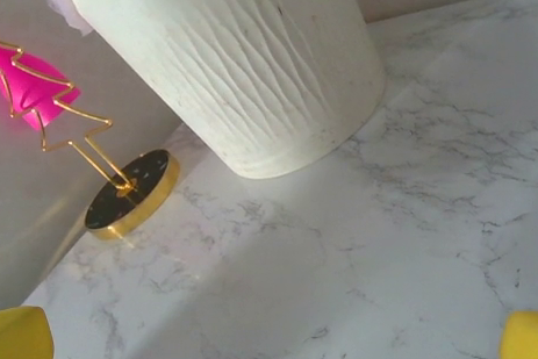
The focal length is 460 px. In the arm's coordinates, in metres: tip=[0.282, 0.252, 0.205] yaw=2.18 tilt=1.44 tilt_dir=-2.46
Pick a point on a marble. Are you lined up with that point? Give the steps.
Marble: at (338, 295)
Going straight down, the gripper lands: below the picture
Gap right in the picture ~ -0.060 m
Gap up in the picture ~ 0.166 m
Picture right, in the arm's axes = (cos(yaw), sin(yaw)) = (cos(2.18), sin(2.18)) = (-0.572, 0.820)
Picture up, in the arm's axes = (-sin(yaw), cos(yaw)) = (-0.820, -0.572)
Move = gap right * picture right + gap up * picture up = -0.060 * (-0.572, 0.820) + 0.166 * (-0.820, -0.572) = (-0.102, -0.144) m
Goal = tip + move = (0.282, 0.252) + (-0.102, -0.144) = (0.180, 0.108) m
Distance to move = sqrt((-0.102)**2 + (-0.144)**2) = 0.176 m
Lined up (within 0.02 m)? 0.176 >= 0.02, so no
